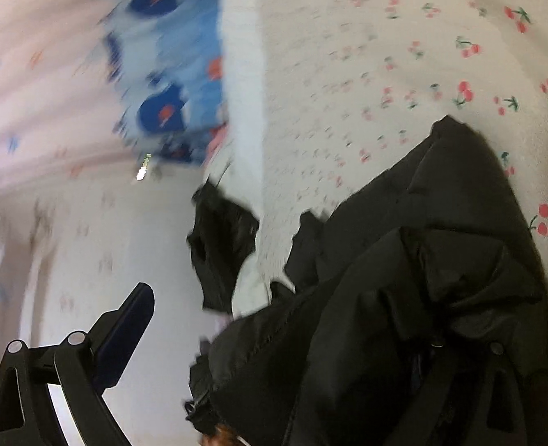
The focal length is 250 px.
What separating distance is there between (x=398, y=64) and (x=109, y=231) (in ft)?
5.49

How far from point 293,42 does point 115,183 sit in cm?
136.2

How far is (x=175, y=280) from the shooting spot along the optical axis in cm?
126.2

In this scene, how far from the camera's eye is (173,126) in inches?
38.09

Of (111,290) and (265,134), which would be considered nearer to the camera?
(265,134)

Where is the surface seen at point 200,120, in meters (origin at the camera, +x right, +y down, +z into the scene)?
(-0.306, -0.433, 0.978)

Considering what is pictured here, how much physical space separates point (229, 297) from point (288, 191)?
0.61 m

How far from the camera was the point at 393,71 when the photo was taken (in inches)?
6.30

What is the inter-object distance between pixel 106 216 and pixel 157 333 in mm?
875

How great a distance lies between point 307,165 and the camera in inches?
15.81

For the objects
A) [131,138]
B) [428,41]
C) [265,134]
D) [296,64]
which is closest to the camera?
[428,41]

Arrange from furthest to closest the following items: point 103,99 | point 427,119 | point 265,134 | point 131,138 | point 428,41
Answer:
point 131,138, point 103,99, point 265,134, point 427,119, point 428,41

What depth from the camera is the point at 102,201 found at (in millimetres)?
1346

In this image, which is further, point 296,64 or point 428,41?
point 296,64

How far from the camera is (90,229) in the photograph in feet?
4.42

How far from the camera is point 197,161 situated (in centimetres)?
121.2

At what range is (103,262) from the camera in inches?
48.84

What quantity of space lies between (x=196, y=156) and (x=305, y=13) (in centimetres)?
103.7

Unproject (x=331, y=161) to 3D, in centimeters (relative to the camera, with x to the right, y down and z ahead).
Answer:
(7.6, -8.1, 32.3)

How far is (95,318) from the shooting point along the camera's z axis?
103.9 centimetres

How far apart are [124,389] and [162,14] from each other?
1615mm

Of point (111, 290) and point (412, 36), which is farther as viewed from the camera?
point (111, 290)

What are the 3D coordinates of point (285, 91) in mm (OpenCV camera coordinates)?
(25, -244, 427)
